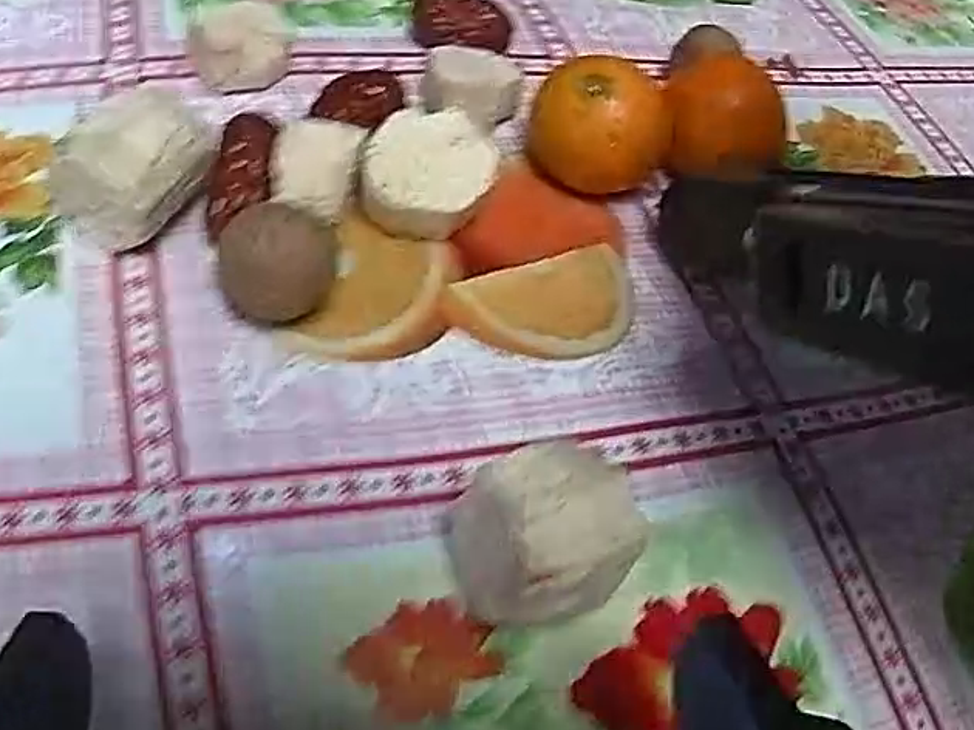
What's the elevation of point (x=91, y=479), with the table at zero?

approx. 0.000 m

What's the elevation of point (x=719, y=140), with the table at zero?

approx. 0.016 m

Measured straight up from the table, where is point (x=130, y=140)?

approx. 0.020 m

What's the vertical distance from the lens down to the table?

approx. 0.117 m

